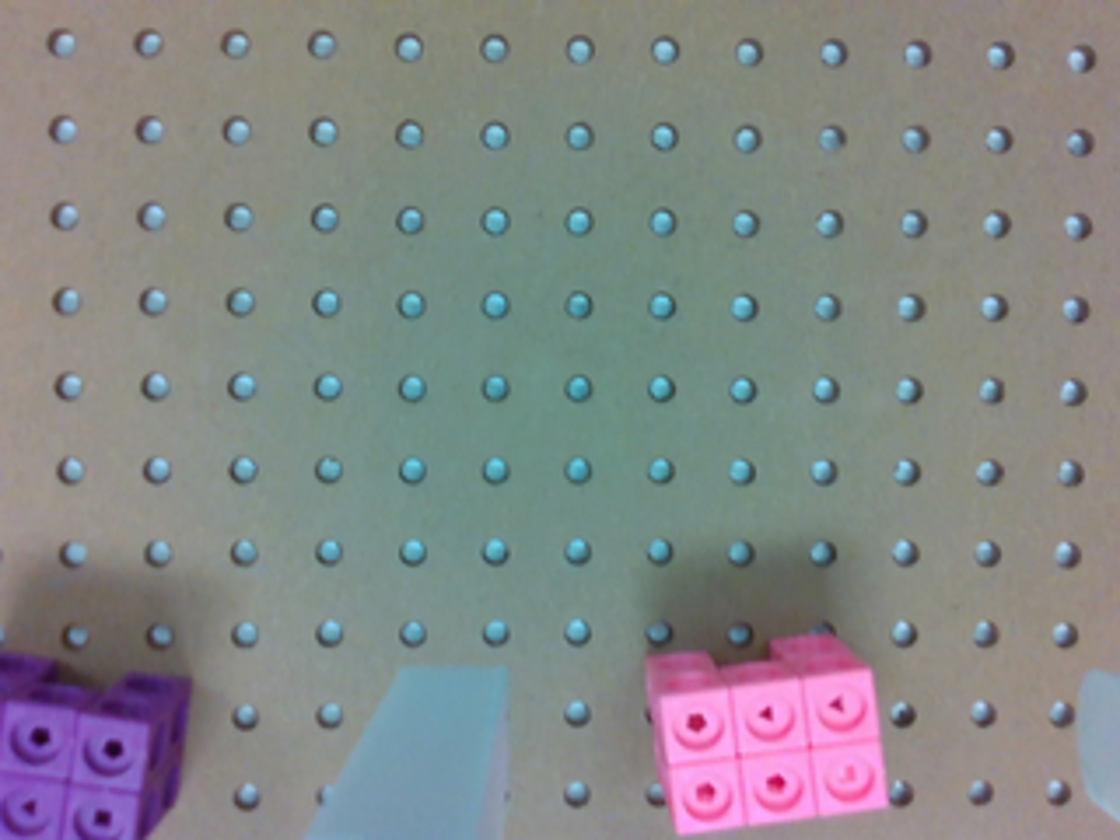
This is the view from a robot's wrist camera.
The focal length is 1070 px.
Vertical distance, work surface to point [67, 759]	38 mm
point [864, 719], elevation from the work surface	39 mm
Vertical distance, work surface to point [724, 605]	0 mm
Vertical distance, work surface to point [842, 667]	35 mm
